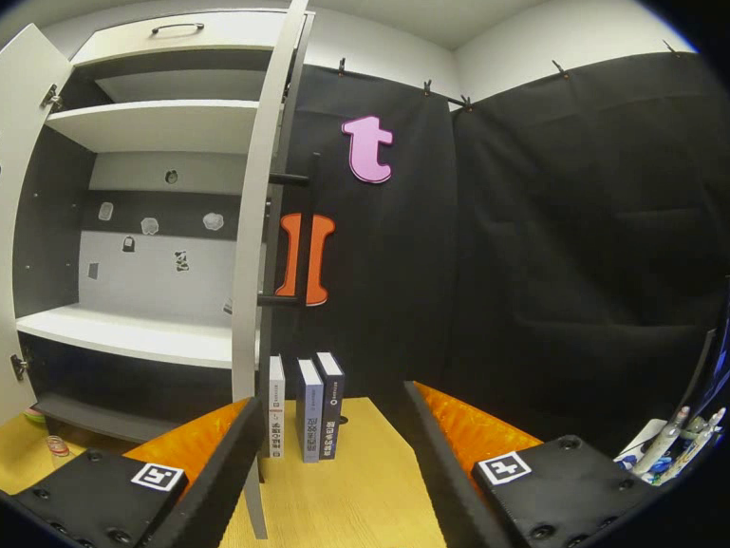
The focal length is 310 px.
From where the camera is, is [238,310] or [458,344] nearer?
[238,310]

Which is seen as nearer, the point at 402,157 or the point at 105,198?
the point at 105,198

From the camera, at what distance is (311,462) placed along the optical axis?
1.917 feet

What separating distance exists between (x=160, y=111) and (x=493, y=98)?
1272mm

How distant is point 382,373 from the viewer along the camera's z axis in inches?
41.75

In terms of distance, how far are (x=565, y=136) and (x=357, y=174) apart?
782 mm

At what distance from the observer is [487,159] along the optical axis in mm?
1082

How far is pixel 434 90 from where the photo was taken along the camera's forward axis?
1.190 meters

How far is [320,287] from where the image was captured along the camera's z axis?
3.204 ft

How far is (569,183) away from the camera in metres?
0.790

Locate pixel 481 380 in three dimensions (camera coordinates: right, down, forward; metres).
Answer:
(0.438, 0.438, 0.999)

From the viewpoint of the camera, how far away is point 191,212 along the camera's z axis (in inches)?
25.71

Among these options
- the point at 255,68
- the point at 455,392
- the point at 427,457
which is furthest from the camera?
the point at 455,392

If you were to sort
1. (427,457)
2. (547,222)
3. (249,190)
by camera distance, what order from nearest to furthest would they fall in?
(427,457) < (249,190) < (547,222)

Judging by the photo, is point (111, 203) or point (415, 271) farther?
point (415, 271)

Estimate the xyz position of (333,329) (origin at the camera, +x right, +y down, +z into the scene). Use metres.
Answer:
(-0.102, 0.210, 0.999)

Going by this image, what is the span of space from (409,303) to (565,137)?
2.929 ft

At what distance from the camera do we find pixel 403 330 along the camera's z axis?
42.48 inches

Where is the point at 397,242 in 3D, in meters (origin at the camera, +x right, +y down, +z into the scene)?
(0.116, -0.124, 1.065)

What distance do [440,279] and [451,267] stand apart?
7.0 centimetres

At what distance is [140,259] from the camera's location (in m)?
0.611

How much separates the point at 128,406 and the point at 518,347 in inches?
44.11

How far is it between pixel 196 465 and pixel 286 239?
0.887 m
